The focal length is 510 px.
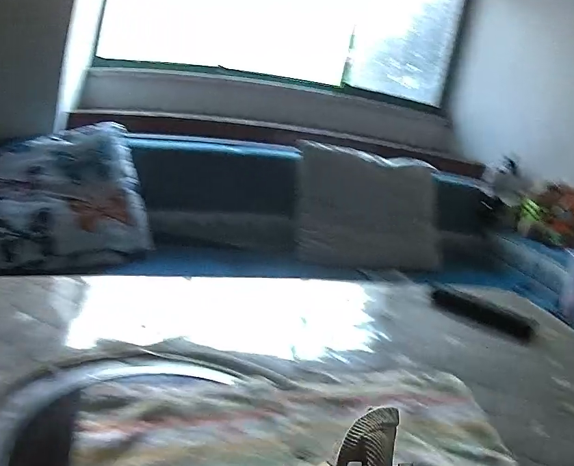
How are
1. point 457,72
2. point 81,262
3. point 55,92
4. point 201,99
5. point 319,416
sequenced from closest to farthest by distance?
point 319,416
point 81,262
point 55,92
point 201,99
point 457,72

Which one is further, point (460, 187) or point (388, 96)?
point (388, 96)

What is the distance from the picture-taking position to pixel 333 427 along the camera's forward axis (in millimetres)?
371

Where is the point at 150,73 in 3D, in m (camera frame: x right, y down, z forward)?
(-0.710, -0.835, 2.452)

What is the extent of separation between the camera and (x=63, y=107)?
1.94 meters

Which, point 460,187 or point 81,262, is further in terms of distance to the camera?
point 460,187

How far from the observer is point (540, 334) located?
63.0cm

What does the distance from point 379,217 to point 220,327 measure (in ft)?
5.04

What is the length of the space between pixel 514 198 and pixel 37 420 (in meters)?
2.27

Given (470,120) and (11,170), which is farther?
(470,120)

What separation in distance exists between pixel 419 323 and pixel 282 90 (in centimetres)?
224.1

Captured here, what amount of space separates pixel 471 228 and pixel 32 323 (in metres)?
2.06

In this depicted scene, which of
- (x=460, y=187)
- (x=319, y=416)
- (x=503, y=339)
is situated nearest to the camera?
(x=319, y=416)

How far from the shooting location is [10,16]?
167.5 cm

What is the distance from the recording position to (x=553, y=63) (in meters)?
2.13

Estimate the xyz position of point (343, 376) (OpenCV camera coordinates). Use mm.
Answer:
(52, 132, 452)

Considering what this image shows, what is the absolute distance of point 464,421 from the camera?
382 mm

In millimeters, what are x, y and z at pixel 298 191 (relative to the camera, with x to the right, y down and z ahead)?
(42, -164, 1988)

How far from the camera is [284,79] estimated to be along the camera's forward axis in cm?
278.3

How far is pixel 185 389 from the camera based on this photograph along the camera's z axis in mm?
404

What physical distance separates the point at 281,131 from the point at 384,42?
999 millimetres

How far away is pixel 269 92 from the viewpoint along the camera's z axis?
264.0cm

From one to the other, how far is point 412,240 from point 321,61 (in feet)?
4.40
